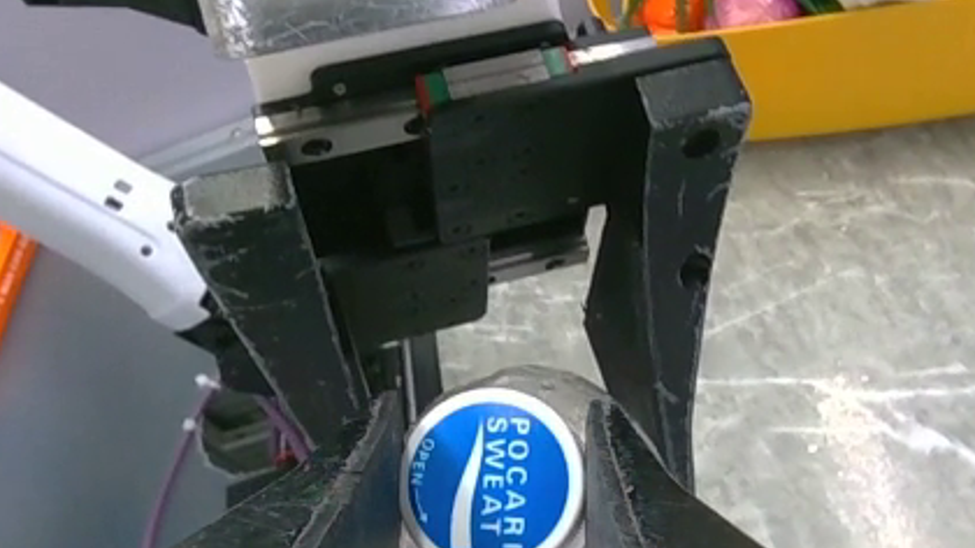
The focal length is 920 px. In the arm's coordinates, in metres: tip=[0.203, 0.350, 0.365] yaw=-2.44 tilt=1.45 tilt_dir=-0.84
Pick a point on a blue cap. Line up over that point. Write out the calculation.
Blue cap: at (490, 474)
Going straight down, the gripper lands at: (492, 421)
Gap right in the picture ≈ 0.001 m
Gap up in the picture ≈ -0.011 m
Picture right, in the arm's axes = (cos(yaw), sin(yaw)) = (cos(-2.44), sin(-2.44)) = (-0.764, -0.645)
Picture up, in the arm's axes = (-sin(yaw), cos(yaw)) = (0.645, -0.764)
Move = gap right × picture right + gap up × picture up = 0.001 × (-0.764, -0.645) + (-0.011) × (0.645, -0.764) = (-0.008, 0.008) m
Target = tip + move = (0.203, 0.350) + (-0.008, 0.008) = (0.195, 0.358) m
Length of the move = √((-0.008)² + 0.008²) = 0.011 m
Lined up to begin with (within 0.02 m)? 0.011 < 0.02, so yes
